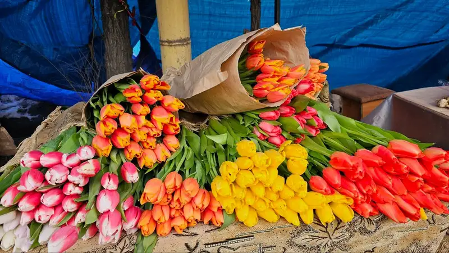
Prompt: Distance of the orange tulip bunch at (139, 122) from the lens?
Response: Close to 76.6 cm.

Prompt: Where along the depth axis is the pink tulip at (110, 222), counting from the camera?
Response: Looks like 71.4 cm.

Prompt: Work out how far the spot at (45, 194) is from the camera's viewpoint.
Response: About 71.4 cm from the camera.

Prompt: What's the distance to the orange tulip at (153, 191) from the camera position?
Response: That's 74.2 cm.

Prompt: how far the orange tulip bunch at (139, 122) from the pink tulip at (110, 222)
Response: Close to 21.7 cm.

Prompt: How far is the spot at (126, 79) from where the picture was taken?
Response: Close to 84.2 cm.

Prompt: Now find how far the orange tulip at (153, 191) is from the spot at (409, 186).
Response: About 59.6 cm apart.

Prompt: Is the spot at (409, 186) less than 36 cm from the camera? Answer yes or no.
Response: No.

